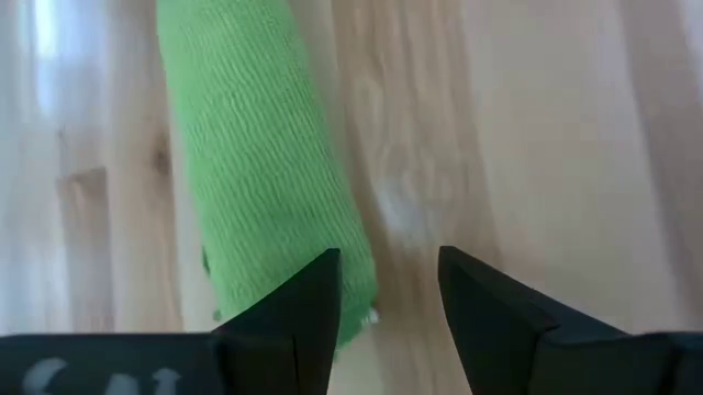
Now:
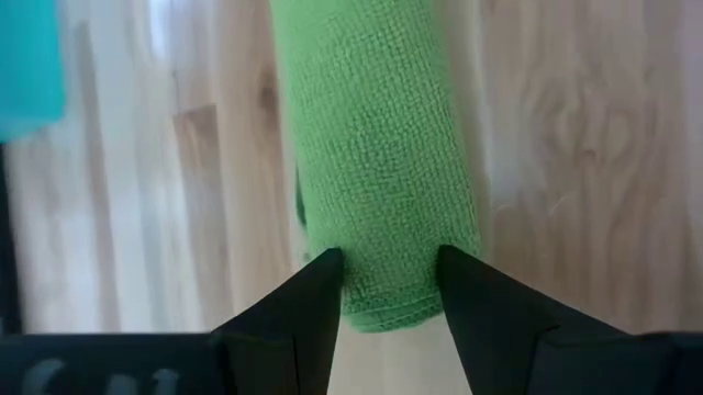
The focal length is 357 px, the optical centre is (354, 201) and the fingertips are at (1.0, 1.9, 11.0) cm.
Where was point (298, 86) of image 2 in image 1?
[194, 140]
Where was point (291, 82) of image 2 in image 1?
[187, 138]
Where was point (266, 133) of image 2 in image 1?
[159, 192]
